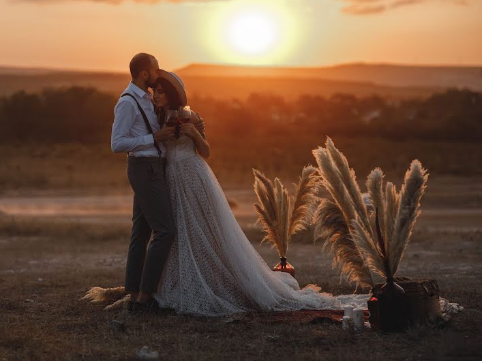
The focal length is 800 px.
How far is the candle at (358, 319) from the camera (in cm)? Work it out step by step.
Edges: (358, 308), (358, 331)
Real size: about 17.7 cm
Size in pixels = 331 - 308 = 23 px
Distance = focal length * real size / size in pixels = 800 * 17.7 / 23 = 615.7 cm
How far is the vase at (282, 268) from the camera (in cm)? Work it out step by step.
Edges: (272, 268), (294, 275)
Real size: about 22.6 cm
Size in pixels = sqrt((294 - 272)^2 + (275 - 268)^2) = 23 px
Distance = focal length * real size / size in pixels = 800 * 22.6 / 23 = 786.1 cm
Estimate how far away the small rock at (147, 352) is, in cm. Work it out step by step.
Edges: (136, 353), (158, 353)
Real size: about 15.1 cm
Size in pixels = 158 - 136 = 22 px
Distance = focal length * real size / size in pixels = 800 * 15.1 / 22 = 549.1 cm
